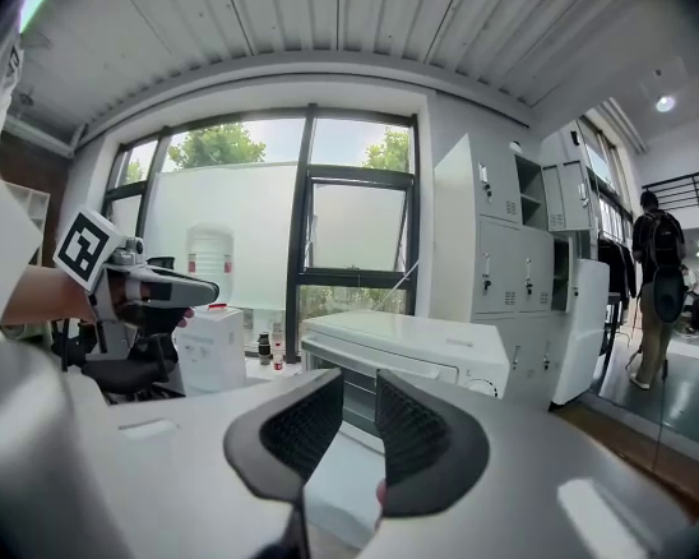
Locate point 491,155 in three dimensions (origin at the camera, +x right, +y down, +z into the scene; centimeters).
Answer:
(70.9, -62.9, 73.1)

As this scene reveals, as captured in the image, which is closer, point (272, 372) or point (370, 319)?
point (370, 319)

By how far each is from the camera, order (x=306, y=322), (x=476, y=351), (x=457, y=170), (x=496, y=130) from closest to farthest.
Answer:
(x=476, y=351), (x=306, y=322), (x=457, y=170), (x=496, y=130)

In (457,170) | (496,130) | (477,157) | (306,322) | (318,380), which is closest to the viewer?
(318,380)

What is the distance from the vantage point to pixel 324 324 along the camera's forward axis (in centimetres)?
41.6

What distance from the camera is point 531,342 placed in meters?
0.77

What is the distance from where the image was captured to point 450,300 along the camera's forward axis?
915 mm

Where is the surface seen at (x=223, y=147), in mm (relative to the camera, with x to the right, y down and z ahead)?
(-1181, -1222, 1420)

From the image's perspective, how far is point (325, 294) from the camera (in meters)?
1.48

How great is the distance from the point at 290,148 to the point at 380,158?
773 millimetres

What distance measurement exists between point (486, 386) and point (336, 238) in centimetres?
145.5

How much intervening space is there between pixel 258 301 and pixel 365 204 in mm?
1162

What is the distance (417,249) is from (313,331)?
1.18 m

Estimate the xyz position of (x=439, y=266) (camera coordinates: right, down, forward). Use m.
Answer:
(0.524, -0.078, 1.061)

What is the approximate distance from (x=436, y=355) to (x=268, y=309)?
1413 millimetres

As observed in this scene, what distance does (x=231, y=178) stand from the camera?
1.43m

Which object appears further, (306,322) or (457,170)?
(457,170)

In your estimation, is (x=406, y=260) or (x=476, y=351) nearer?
(x=476, y=351)

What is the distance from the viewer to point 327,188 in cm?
150.5

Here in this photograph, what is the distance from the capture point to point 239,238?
143.6 centimetres

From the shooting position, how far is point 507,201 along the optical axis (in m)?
0.74

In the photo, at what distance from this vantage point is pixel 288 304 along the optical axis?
1.38 m

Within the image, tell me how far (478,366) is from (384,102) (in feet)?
6.34
